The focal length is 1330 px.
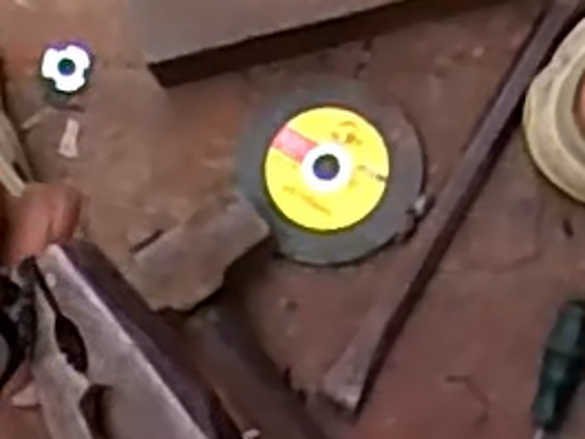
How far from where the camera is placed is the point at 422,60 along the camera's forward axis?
73.6 cm

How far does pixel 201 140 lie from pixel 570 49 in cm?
20.8

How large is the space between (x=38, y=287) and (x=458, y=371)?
521 millimetres

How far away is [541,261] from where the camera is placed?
2.367 ft

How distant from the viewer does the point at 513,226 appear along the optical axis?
2.368ft

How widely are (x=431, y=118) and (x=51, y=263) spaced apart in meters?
0.530

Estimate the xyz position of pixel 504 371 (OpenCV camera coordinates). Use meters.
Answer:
(0.114, 0.082, 0.715)

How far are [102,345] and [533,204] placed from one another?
53.0 cm

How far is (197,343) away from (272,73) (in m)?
0.163

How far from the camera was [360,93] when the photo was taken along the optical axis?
73.0 centimetres

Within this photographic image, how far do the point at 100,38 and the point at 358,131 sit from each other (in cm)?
15.6

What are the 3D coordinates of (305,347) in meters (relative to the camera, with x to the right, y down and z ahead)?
(0.007, 0.070, 0.724)

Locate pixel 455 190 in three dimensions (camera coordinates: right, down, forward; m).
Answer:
(0.088, -0.015, 0.711)

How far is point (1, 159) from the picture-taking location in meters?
0.680

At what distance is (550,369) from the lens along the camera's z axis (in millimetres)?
703

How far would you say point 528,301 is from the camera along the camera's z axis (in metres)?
0.721

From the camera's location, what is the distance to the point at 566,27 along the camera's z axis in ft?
2.327

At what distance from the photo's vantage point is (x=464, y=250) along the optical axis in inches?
28.42
